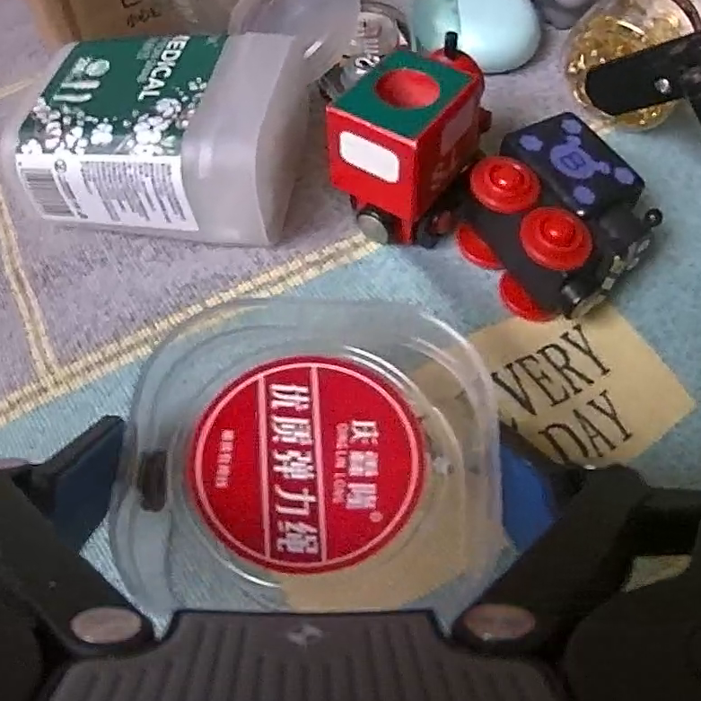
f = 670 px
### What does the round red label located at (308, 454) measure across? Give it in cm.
approx. 4 cm

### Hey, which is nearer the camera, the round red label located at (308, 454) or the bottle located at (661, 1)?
the round red label

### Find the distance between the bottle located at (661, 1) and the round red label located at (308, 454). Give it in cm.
approx. 20 cm

